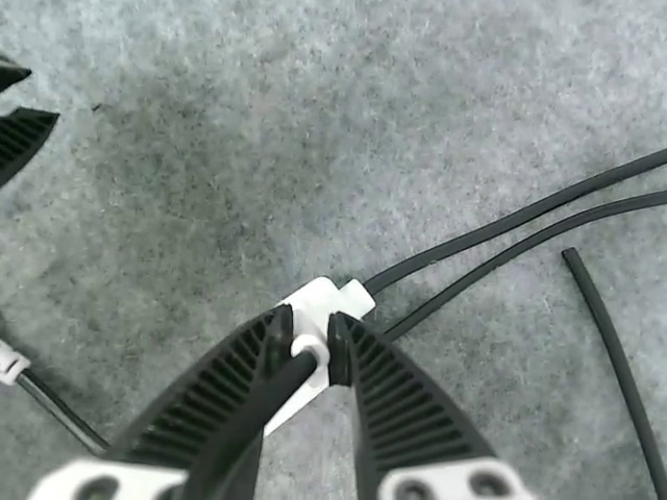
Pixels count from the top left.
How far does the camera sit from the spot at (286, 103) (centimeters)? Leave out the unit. 16.4
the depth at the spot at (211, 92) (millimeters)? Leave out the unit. 163
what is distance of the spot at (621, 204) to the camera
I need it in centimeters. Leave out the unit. 17.1
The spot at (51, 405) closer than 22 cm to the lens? yes
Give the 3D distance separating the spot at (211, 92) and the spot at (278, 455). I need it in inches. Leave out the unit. 5.0
